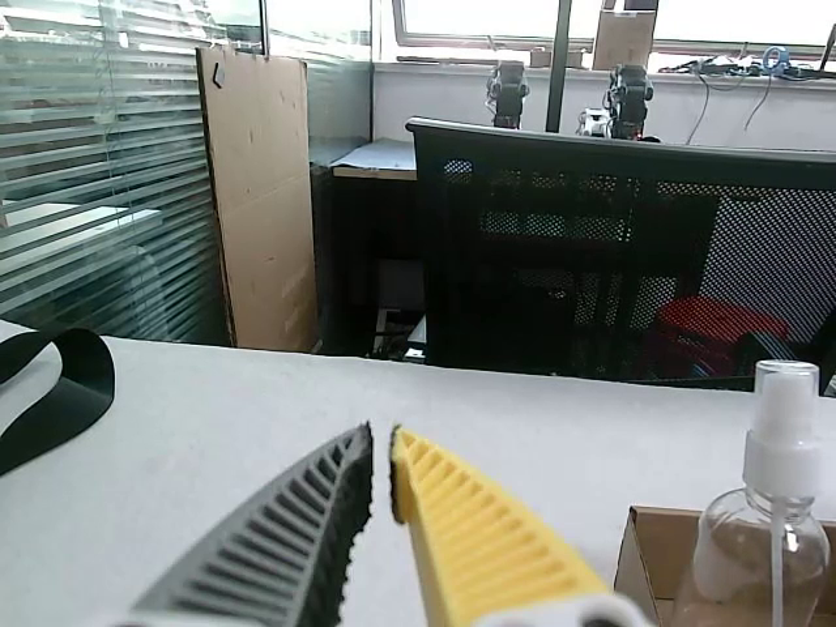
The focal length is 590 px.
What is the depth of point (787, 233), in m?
0.641
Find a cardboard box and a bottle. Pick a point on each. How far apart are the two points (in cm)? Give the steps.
Cardboard box: pixel (625, 32), depth ≈ 159.7 cm
Bottle: pixel (762, 551), depth ≈ 18.0 cm
Gap in the image plane ≈ 94.9 cm
Depth gap = 159.7 - 18.0 = 141.7 cm
Total distance = √(gap in the image plane² + depth gap²) = √(94.9² + 141.7²) = 170.5 cm
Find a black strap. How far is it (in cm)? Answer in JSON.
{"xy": [71, 408], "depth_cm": 41.8}
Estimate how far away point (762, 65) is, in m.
1.767
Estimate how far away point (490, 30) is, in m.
1.865
